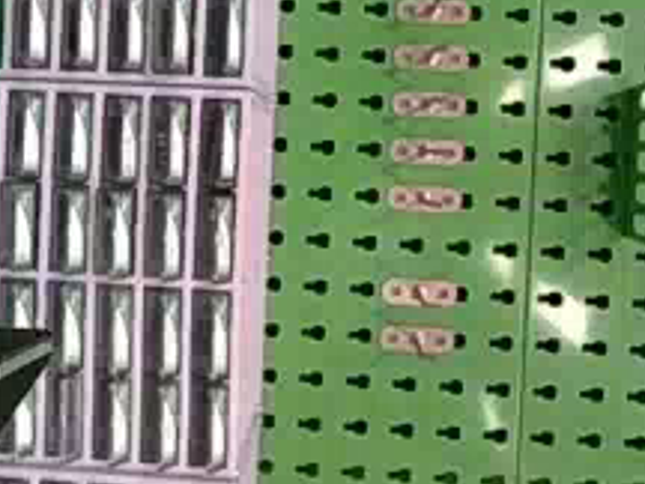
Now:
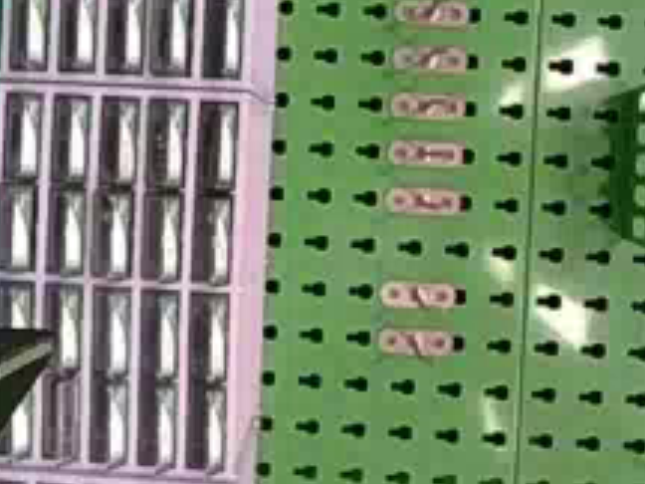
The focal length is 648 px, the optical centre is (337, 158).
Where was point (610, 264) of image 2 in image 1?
[612, 261]
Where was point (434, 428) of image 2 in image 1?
[435, 425]
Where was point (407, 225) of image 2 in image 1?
[408, 223]
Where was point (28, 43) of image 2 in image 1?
[30, 42]
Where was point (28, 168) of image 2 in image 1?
[30, 167]
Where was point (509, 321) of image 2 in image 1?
[510, 318]
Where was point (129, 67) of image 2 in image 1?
[131, 65]
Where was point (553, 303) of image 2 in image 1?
[554, 300]
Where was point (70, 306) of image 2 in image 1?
[72, 304]
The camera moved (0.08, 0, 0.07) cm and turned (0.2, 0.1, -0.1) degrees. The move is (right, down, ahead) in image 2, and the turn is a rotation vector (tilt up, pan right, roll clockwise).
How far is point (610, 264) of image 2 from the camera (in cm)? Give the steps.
Same point in image 1: (612, 261)
Lens distortion: small
Without the rotation = (612, 261) rotated by (-0.2, -0.1, 0.1) degrees = (611, 264)
Parallax in x = 611 - 610 = 1 px, too small to triangulate
Depth ≈ 67.4 cm
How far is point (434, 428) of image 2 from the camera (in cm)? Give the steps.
Same point in image 1: (435, 425)
Lens distortion: small
Without the rotation = (435, 425) rotated by (-0.2, -0.1, 0.1) degrees = (434, 428)
Parallax in x = 434 - 434 = 0 px, too small to triangulate
Depth ≈ 68.0 cm
